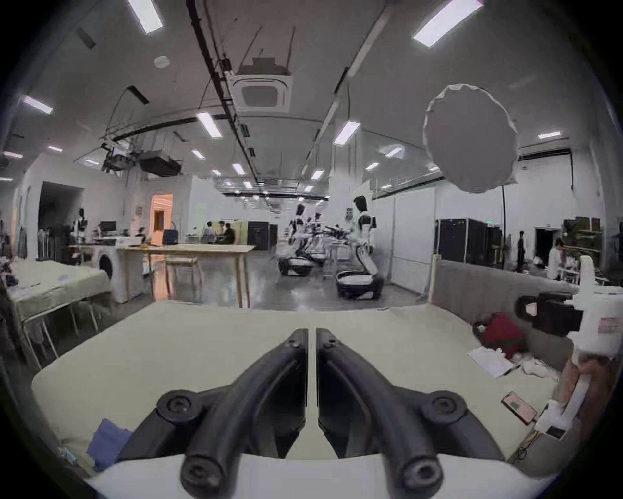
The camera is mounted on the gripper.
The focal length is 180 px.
> Is the surface at [471, 256] further away from the camera than the surface at [372, 287]?
(a) No
(b) Yes
(b) Yes
> Distance from camera: which is greater, the surface at [368, 261] or the surface at [449, 228]?
(a) the surface at [368, 261]
(b) the surface at [449, 228]
(b) the surface at [449, 228]
> Give the depth of the surface at [459, 274] relative to the camera.
(a) 0.93 meters
(b) 1.43 meters
(c) 2.21 meters
(a) 0.93 meters
> Would you say the surface at [186, 175] sits under 4 meters away from the camera?
(a) Yes
(b) No
(b) No
